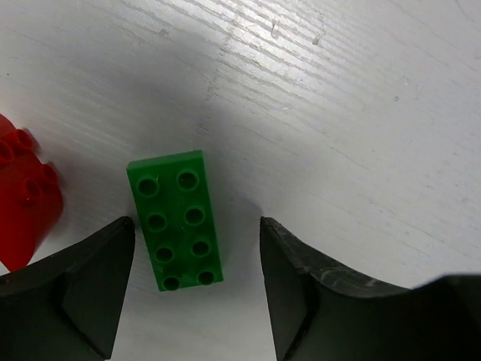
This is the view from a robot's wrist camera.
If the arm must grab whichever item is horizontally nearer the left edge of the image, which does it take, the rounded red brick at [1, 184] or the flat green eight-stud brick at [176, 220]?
the rounded red brick

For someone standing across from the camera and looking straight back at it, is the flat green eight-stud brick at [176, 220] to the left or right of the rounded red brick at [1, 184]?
left

